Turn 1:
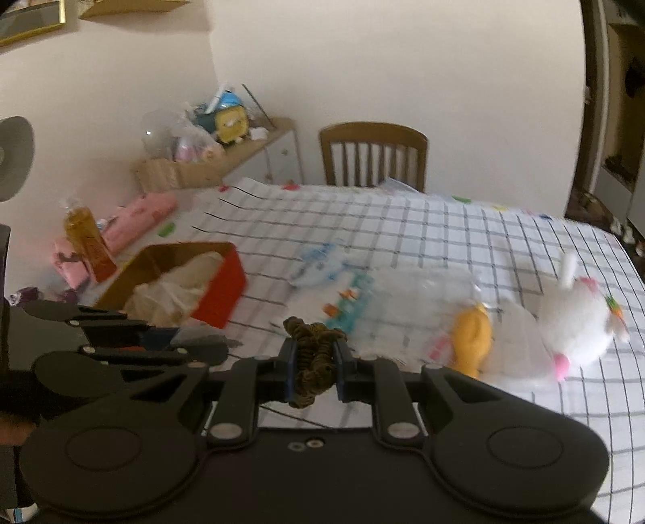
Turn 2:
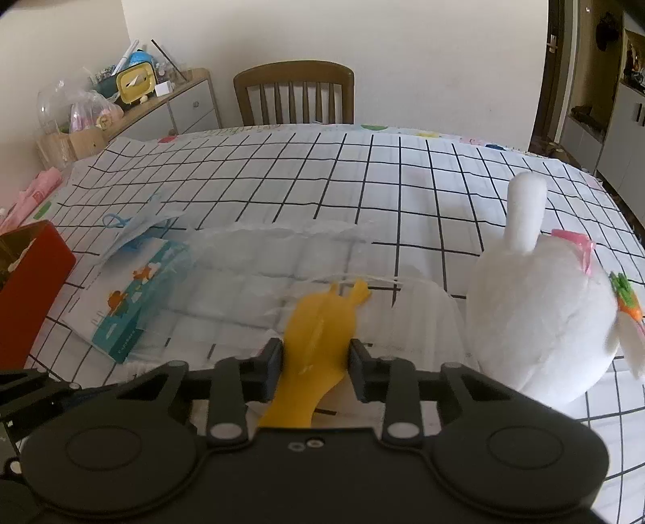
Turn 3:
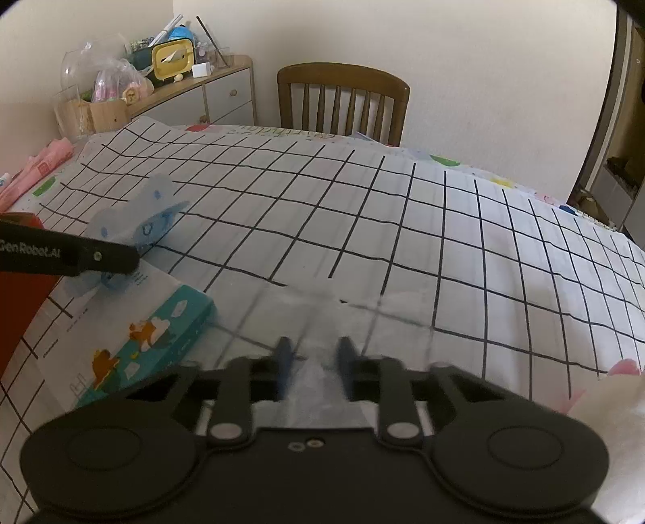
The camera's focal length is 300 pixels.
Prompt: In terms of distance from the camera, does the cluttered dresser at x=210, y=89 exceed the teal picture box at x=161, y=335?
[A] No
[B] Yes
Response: B

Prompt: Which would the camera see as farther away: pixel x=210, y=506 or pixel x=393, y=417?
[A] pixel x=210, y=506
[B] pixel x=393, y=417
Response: B

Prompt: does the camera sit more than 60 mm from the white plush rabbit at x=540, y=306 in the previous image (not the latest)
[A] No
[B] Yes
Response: B

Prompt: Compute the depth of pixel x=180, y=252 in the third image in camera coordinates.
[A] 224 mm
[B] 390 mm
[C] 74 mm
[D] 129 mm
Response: A

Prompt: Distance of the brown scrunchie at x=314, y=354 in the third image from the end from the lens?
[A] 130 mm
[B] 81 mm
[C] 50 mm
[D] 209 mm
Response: A

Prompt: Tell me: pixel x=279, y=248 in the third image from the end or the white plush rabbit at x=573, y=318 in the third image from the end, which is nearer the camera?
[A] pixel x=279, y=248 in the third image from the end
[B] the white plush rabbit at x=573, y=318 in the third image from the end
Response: B

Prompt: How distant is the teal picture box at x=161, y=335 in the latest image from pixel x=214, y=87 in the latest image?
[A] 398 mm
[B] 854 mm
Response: B

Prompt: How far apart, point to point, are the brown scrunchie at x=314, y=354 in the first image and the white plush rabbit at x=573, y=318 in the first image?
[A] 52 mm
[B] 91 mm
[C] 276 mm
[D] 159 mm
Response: C

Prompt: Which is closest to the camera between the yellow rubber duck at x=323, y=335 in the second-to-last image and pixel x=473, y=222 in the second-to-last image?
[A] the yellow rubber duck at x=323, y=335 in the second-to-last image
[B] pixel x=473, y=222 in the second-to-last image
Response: A

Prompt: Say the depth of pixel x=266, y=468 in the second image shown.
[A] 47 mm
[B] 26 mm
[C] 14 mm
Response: A

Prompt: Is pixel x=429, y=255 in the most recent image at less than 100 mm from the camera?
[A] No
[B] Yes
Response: A

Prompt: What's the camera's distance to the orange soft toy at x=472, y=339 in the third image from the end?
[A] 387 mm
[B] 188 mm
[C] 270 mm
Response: C

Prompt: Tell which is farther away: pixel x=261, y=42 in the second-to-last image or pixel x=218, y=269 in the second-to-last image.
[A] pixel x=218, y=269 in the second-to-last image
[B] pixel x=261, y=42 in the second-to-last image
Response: B

